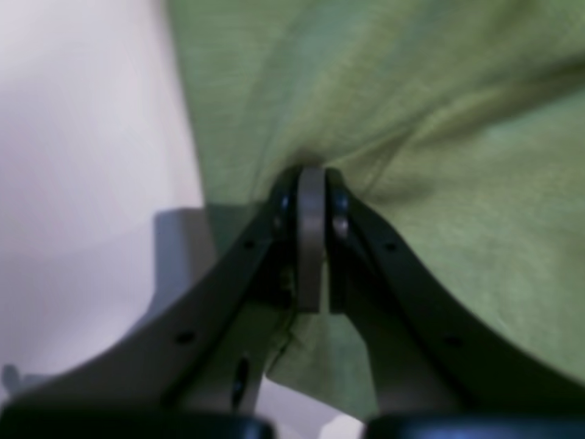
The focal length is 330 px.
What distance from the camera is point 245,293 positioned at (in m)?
0.07

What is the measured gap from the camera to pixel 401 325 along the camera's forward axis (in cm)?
6.2

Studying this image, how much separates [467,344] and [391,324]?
0.02 meters

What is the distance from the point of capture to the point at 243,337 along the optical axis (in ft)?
0.23

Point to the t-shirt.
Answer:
[475, 183]

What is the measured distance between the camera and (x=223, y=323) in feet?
0.20

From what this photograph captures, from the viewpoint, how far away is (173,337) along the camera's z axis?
0.06 metres

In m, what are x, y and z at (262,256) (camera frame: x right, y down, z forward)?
(-0.007, 0.009, 0.081)

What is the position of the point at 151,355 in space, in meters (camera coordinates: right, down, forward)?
(-0.022, 0.022, 0.055)

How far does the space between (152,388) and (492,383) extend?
0.162ft

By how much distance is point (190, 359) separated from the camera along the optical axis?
5.4cm

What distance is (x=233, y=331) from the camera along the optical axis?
0.06m

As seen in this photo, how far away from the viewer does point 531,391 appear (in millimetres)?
46
